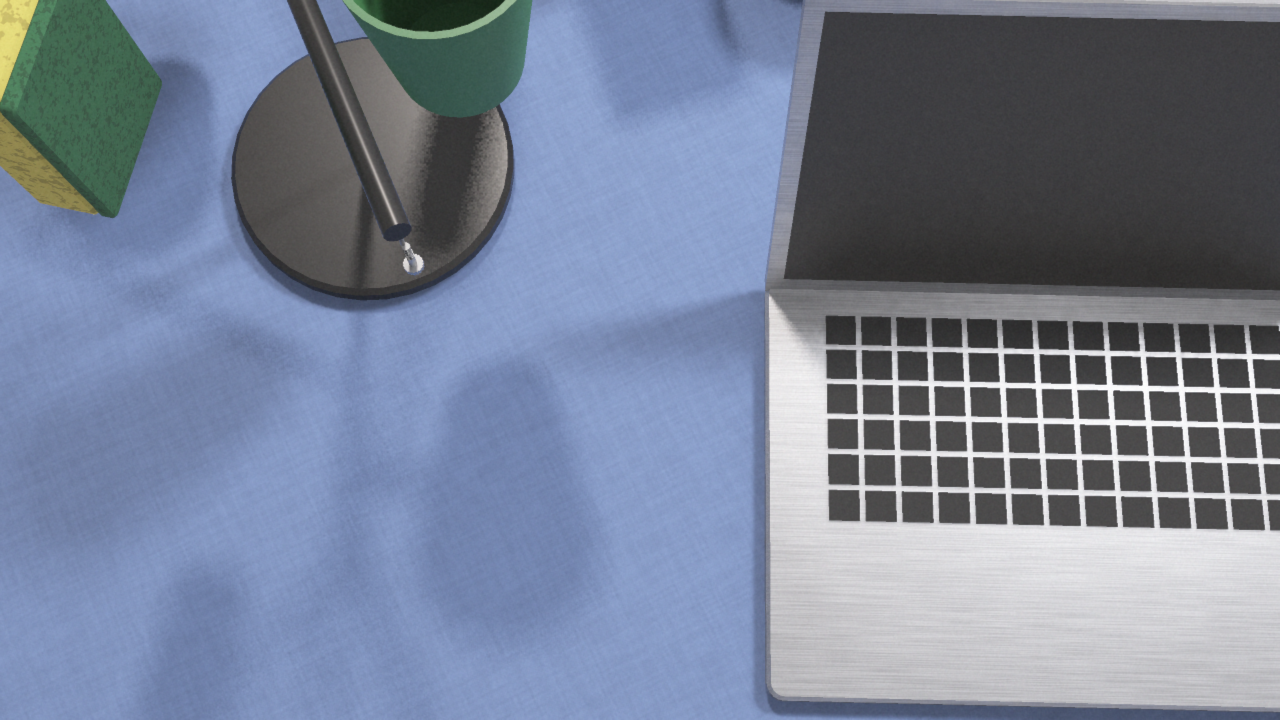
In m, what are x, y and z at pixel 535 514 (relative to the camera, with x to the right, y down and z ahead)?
(-0.055, 0.081, 0.731)

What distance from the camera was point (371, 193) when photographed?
0.45 metres

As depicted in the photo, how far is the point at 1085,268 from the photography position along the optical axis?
2.411 ft

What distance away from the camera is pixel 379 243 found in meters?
0.76

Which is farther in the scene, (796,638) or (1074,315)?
(1074,315)

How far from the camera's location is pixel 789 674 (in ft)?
2.29

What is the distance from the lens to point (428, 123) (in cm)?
77.8

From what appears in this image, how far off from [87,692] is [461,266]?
29.1cm

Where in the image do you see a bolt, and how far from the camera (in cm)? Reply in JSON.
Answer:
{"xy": [412, 261], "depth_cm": 48.7}

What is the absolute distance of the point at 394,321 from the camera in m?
0.76

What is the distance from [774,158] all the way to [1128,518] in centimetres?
27.3

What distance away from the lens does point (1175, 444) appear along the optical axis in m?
0.73

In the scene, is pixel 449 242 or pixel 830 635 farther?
pixel 449 242

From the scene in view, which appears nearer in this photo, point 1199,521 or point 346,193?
point 1199,521

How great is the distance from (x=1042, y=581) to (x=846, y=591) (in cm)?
10.1

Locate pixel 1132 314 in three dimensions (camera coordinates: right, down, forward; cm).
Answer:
(26.6, -2.5, 75.2)

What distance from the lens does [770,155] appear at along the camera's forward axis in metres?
0.79

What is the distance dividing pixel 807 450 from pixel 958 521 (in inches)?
3.36
